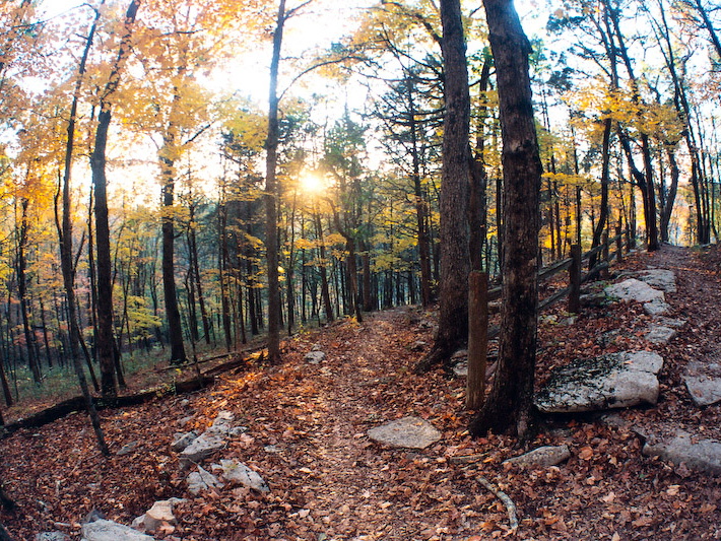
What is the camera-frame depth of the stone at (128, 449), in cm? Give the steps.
Edges: (116, 454), (137, 444)
True span across the view ≈ 39.4 cm
Apparent span = √((137 - 116)² + (454 - 444)²) = 23 px
Focal length ≈ 390 px
Distance from the camera = focal length · true span / apparent span = 390 · 39.4 / 23 = 668.1 cm
